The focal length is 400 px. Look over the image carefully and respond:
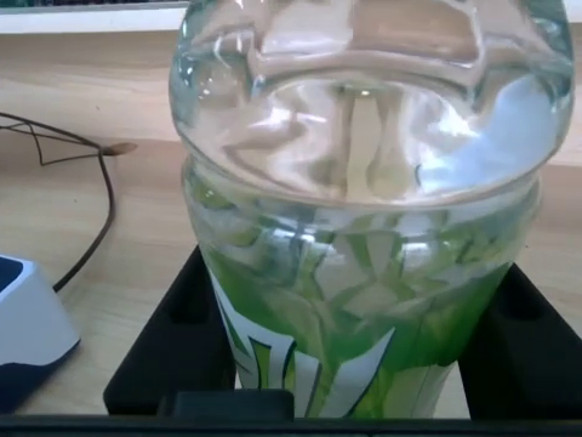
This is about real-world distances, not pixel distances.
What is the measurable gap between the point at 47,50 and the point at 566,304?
2.207ft

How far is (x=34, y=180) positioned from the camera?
503mm

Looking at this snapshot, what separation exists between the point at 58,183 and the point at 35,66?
0.23 m

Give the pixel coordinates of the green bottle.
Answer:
(365, 231)

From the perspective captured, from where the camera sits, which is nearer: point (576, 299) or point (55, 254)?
point (576, 299)

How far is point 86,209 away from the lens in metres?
0.43

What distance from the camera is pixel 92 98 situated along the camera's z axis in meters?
0.59

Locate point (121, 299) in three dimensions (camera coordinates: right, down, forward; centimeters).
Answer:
(-12.7, 6.1, 30.6)

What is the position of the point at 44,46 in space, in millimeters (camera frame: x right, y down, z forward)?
(-341, -238, 566)

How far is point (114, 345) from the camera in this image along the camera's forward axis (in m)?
0.27

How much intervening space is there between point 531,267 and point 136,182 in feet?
1.35

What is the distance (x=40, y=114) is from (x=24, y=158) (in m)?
0.11

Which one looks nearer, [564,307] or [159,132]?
[564,307]

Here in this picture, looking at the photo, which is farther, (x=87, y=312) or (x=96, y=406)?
(x=87, y=312)

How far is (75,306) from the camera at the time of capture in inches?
12.01

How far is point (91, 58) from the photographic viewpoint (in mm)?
552

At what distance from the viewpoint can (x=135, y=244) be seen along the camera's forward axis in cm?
36.6

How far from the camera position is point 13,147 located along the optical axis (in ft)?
1.98
